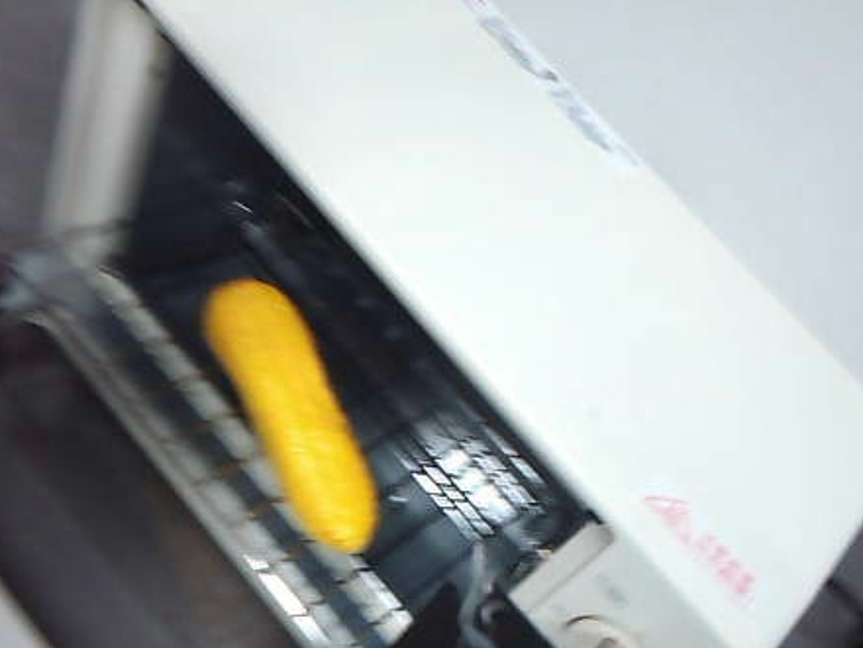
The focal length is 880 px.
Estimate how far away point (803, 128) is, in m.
0.686
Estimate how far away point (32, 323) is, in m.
0.466
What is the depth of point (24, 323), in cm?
46.4
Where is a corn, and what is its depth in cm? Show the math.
Position in the image: (293, 438)
Edges: (232, 282), (365, 549)
Span in the image = √((365 - 232)² + (549 - 282)²) = 298 px
Actual span ≈ 13.1 cm
Depth = focal length × actual span / span in the image = 880 × 13.1 / 298 = 38.7 cm
